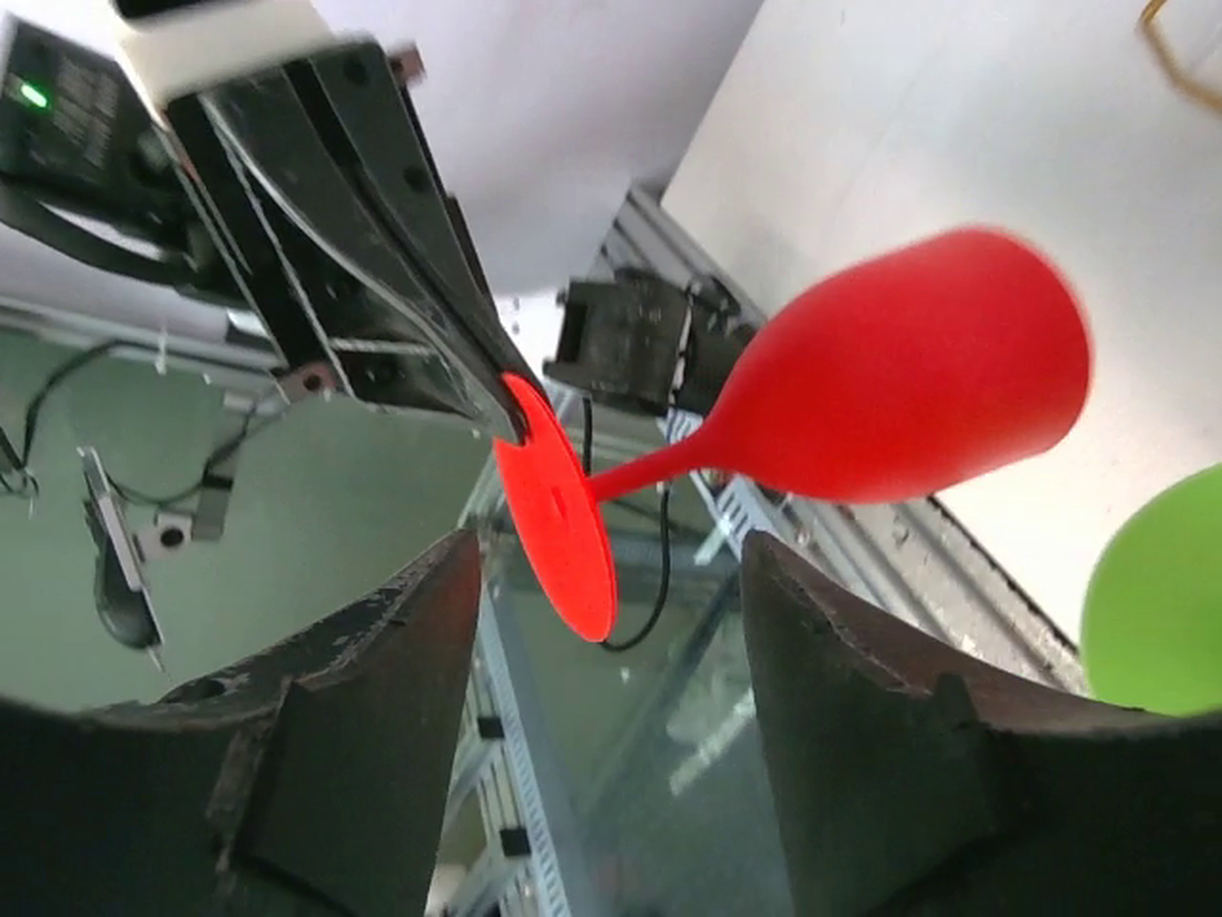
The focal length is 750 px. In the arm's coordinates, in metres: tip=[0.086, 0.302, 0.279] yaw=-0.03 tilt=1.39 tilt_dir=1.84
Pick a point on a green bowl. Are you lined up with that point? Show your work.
Green bowl: pixel (1152, 621)
Going straight down, the gripper lands at: (1200, 620)
Gap right in the picture ~ 0.044 m (measured in the arm's xy plane; from this camera angle, the point appears left of the landing spot)
Gap up in the picture ~ -0.014 m
Picture right, in the arm's axes = (cos(yaw), sin(yaw)) = (cos(-0.03), sin(-0.03)) = (1.000, -0.030)
Picture up, in the arm's axes = (-sin(yaw), cos(yaw)) = (0.030, 1.000)
Move = gap right * picture right + gap up * picture up = 0.044 * (1.000, -0.030) + (-0.014) * (0.030, 1.000) = (0.044, -0.015) m
Goal = tip + move = (0.086, 0.302) + (0.044, -0.015) = (0.130, 0.287) m
Length of the move = sqrt(0.044**2 + (-0.015)**2) = 0.046 m
Lined up (within 0.02 m)? 0.046 >= 0.02, so no
